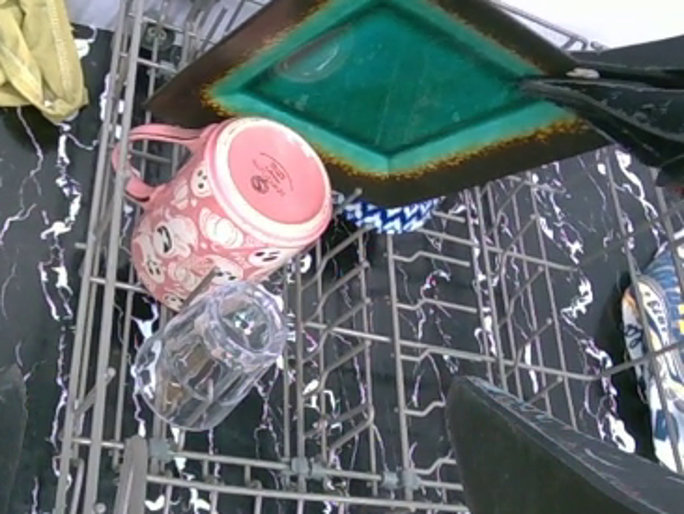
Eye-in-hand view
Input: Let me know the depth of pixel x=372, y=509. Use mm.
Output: Estimated at 537 millimetres.
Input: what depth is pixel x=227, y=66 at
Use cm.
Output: It's 39.5 centimetres away.
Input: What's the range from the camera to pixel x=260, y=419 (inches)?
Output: It's about 20.6 inches away.
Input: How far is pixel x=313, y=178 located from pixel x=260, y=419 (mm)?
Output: Approximately 190 millimetres.
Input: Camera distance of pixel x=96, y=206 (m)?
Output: Approximately 0.517 metres.
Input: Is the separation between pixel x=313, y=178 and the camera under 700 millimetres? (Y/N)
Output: Y
